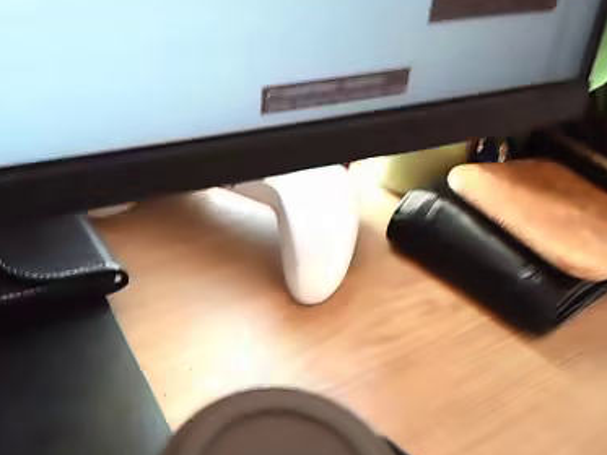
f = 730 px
| measured depth of point (269, 283) (inches) | 15 |
| range offset point (472, 277) behind point (207, 169) (inches) | 6 |
| distance from camera to point (223, 140) (inches) | 9 |
| point (511, 156) camera range (inches) | 18 |
| depth of point (207, 75) (inches) | 8 |
| point (347, 86) camera range (inches) | 9 |
